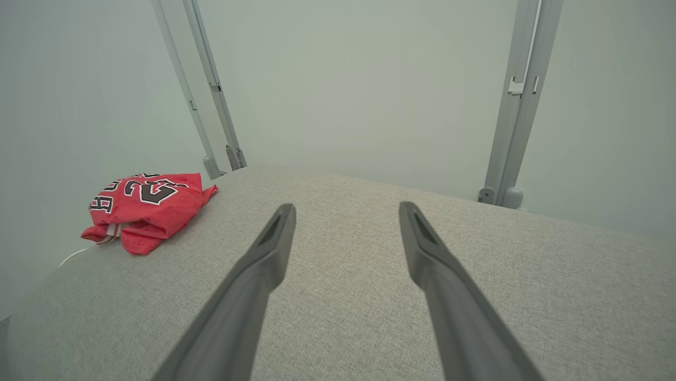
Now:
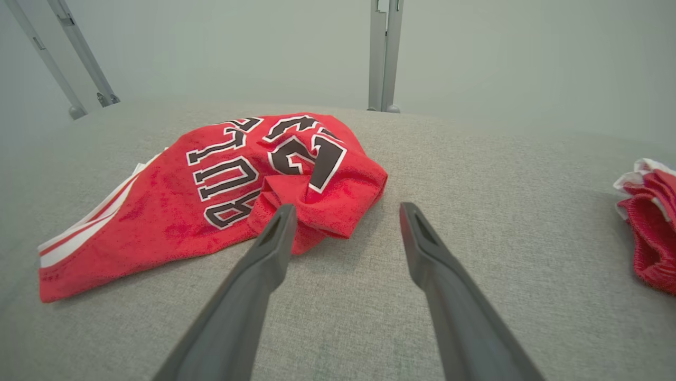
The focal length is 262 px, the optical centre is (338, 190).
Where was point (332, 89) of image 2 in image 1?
[444, 166]
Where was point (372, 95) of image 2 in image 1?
[490, 176]
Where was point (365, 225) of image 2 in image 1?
out of view
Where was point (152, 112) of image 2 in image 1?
[280, 186]
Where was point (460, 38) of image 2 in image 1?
[614, 128]
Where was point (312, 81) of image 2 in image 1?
[422, 156]
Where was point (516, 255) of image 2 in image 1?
out of view
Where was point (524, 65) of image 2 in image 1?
out of view
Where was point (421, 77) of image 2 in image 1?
[556, 164]
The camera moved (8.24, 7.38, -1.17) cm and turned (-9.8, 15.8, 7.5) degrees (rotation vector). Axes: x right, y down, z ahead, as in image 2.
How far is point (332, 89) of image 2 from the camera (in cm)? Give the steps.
Same point in image 1: (444, 166)
Lens distortion: small
Corrected for the turn = (444, 166) rotated by (9.8, -15.8, -7.5) degrees = (362, 114)
Disparity in x = 362 - 332 = 30 px
Pixels from centre = 362 - 338 = 24 px
Depth = (focal length * move right - pixels from centre * move ahead) / disparity = (262 * 8.24 - 24 * (-1.17)) / 30 = (2158.88 - (-28.08)) / 30 = 2186.96 / 30 = 72.9 cm
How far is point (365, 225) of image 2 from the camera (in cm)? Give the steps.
Same point in image 1: out of view, so can't triangulate
Depth: about 23.6 cm
